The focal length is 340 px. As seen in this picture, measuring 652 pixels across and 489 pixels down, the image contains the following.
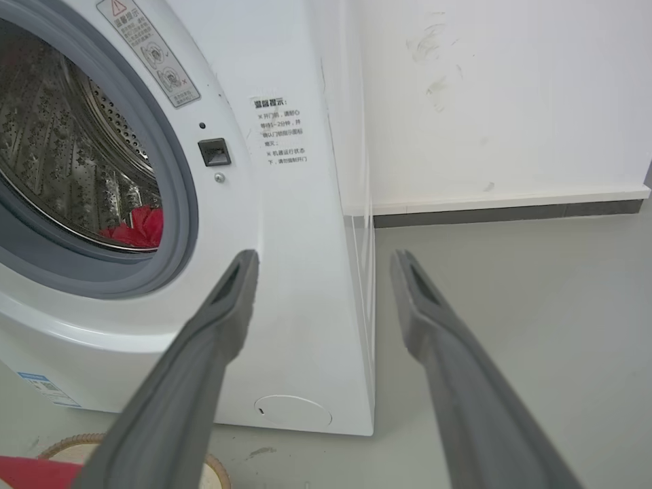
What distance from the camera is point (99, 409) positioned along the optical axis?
1.948ft

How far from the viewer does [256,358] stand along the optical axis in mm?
409

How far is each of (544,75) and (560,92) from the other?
0.173 ft

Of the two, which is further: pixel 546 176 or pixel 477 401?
pixel 546 176

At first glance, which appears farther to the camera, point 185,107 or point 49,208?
point 49,208

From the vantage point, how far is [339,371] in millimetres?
406

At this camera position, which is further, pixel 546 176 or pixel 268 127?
pixel 546 176

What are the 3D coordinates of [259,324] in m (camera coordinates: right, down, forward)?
(-0.074, 0.086, 0.366)

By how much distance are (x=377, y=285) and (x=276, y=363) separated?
427 mm

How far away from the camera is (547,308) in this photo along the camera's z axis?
0.674 meters

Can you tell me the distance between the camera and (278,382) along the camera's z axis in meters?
0.438

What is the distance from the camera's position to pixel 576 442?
479mm

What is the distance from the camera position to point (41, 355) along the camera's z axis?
486mm

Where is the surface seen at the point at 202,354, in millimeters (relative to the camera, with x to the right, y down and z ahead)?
(-27, 24, 72)

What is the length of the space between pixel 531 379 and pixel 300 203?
1.758ft

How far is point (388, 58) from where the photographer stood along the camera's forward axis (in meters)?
0.711

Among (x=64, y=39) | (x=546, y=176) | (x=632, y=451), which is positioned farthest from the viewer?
(x=546, y=176)

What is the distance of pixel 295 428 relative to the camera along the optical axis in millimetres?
521

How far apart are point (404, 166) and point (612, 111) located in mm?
450

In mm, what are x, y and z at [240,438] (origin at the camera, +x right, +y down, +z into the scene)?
(-142, 321, 553)

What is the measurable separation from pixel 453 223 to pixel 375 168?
0.271m

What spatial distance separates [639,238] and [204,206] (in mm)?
967

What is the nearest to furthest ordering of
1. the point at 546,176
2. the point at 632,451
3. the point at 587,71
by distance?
the point at 632,451 < the point at 587,71 < the point at 546,176
